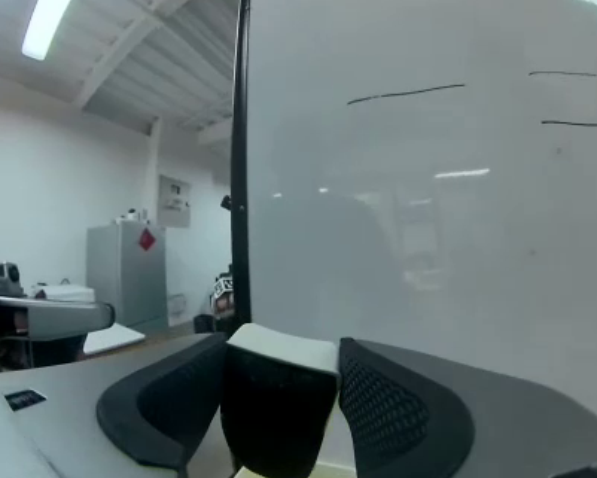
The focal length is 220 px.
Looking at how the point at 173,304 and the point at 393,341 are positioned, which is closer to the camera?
the point at 393,341

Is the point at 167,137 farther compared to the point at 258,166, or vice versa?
the point at 167,137

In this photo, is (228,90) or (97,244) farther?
(228,90)

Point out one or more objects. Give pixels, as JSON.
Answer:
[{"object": "eraser", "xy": [277, 422]}]

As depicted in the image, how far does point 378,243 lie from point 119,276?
85.71 inches

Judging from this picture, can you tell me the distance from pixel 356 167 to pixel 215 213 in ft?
11.299

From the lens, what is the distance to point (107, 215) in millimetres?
2088

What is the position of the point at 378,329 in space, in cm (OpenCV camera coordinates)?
(7.4, 8.4, 19.8)

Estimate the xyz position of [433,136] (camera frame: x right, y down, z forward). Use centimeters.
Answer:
(13.1, -9.6, 18.6)

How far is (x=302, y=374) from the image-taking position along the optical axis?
89 millimetres

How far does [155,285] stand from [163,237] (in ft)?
1.643

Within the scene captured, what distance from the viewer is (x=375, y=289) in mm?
201

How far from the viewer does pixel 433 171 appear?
186mm

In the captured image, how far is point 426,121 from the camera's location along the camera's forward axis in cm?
18.8

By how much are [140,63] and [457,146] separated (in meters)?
2.783

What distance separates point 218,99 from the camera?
7.917 ft

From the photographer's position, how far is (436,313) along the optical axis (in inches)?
7.15

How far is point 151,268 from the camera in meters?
1.974
